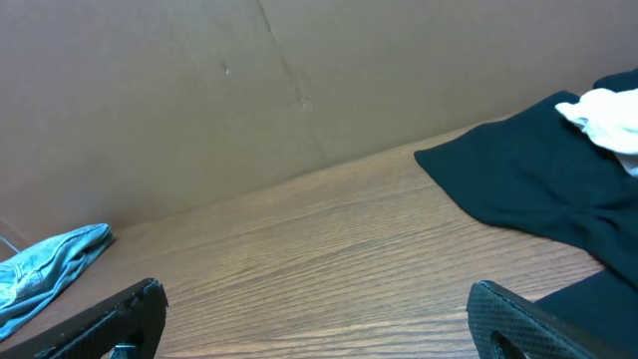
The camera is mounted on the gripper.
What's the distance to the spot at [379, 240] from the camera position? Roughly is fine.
~40 centimeters.
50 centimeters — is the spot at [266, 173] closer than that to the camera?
No.
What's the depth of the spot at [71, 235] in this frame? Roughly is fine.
~66 centimeters.
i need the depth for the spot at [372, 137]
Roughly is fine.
~62 centimeters.
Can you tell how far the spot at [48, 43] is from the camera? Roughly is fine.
~56 centimeters.
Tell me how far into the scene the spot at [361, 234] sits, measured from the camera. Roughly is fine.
~42 centimeters.
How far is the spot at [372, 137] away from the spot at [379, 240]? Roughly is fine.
~27 centimeters.
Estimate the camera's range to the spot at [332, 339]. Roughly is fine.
~30 centimeters.
